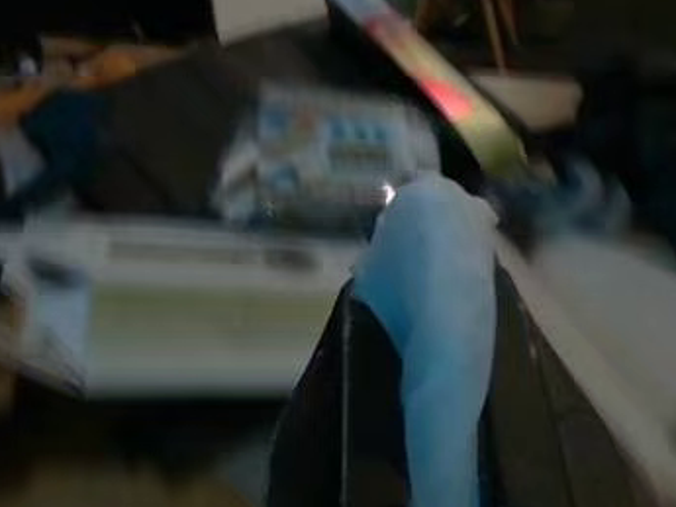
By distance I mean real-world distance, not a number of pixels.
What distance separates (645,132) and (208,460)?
0.248m

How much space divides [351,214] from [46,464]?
15.2 cm

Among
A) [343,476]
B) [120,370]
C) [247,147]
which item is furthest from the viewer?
[247,147]

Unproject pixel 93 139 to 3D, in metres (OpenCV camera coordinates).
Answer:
(-0.112, -0.053, 0.365)

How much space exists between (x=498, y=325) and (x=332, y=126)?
12.07 inches

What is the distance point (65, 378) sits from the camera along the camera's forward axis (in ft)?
0.829

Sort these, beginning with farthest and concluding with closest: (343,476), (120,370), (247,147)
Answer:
(247,147)
(120,370)
(343,476)

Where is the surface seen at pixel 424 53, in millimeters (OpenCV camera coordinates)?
(48, -112, 436)

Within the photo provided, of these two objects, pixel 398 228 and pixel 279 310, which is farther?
pixel 279 310

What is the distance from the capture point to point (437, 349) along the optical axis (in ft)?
0.254

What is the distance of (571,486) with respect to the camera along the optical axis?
0.070 meters

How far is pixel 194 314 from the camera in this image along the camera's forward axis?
276mm

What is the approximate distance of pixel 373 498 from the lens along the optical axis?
2.66 inches

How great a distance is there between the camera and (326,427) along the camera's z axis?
0.077m

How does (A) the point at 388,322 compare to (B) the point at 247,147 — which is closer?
(A) the point at 388,322

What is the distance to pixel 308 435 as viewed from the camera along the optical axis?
0.254 ft

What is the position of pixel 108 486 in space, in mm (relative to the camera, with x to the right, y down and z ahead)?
(-75, 75, 272)

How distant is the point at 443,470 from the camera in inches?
2.82

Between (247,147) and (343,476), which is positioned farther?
(247,147)

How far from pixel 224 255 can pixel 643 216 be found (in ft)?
0.616

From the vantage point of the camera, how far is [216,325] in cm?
27.3

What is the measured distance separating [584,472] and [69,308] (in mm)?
230

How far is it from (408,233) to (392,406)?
0.022m
